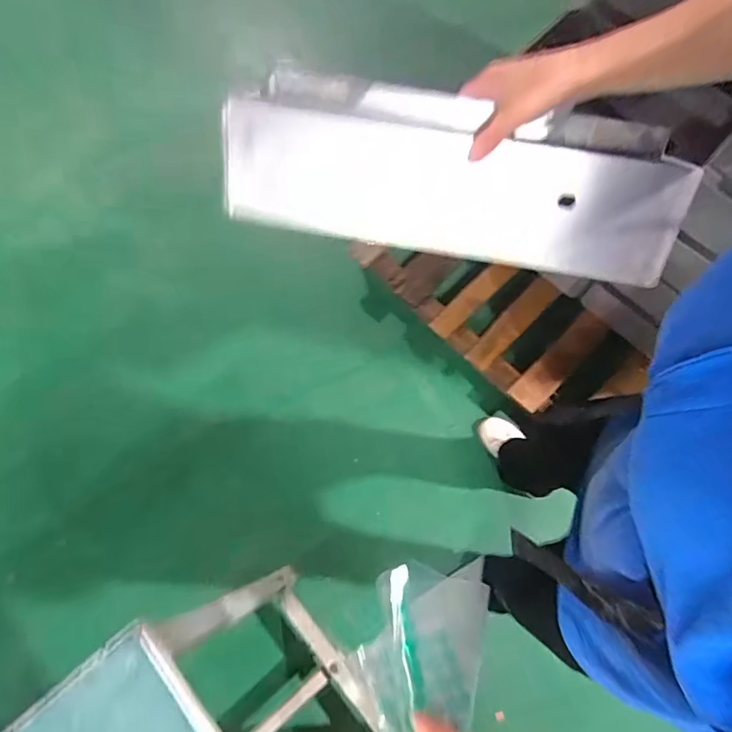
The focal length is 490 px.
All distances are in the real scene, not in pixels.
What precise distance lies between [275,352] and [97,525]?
66.7 centimetres

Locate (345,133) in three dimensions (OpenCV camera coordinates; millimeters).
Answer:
(-20, -227, 480)

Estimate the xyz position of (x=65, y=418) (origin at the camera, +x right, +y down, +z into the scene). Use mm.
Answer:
(-838, 147, 1369)

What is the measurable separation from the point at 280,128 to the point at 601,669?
2.022ft

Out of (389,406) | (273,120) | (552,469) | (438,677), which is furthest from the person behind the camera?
(389,406)

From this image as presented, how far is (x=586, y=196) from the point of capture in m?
0.455

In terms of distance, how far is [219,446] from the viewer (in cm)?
130.5

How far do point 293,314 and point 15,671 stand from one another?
1.148m

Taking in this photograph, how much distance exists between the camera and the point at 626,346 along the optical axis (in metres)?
1.194

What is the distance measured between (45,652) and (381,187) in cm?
144.7

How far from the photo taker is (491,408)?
4.256 feet

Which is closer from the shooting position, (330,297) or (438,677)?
(438,677)

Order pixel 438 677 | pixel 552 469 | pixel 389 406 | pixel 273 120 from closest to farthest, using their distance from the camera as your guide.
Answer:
pixel 438 677
pixel 273 120
pixel 552 469
pixel 389 406

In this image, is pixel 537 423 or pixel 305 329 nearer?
pixel 537 423

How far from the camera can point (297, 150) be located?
1.594 feet

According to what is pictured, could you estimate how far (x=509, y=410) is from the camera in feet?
4.203

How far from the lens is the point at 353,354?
4.693ft

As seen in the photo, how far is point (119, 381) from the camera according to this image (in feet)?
4.461

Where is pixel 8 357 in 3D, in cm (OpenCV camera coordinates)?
(-101.9, -2.4, 139.8)

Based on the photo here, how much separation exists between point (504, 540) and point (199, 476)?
2.622 ft

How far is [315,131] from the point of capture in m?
0.478

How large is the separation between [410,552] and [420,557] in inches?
1.14

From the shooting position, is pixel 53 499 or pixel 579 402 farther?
pixel 53 499
